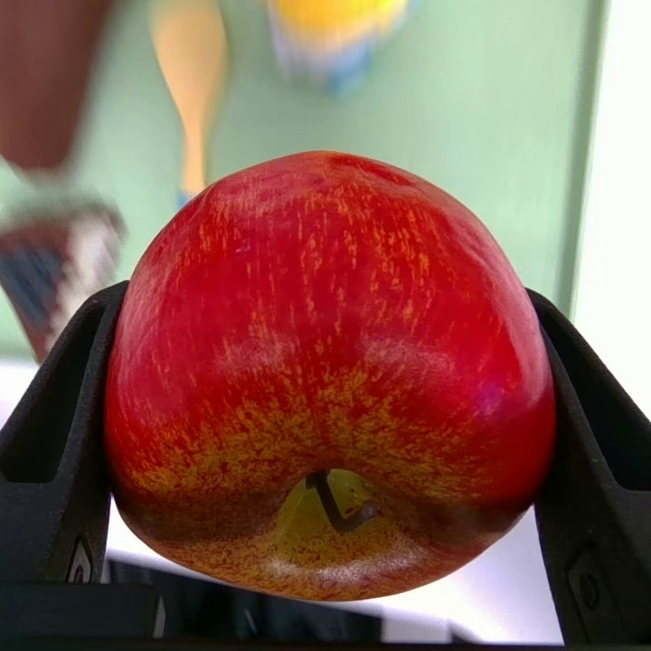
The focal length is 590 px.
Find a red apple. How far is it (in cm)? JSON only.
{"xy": [330, 414], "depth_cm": 7.5}
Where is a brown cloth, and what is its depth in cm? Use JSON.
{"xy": [21, 42], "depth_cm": 29.6}
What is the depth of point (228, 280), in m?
0.076
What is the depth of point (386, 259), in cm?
7.5
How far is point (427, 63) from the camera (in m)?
0.284
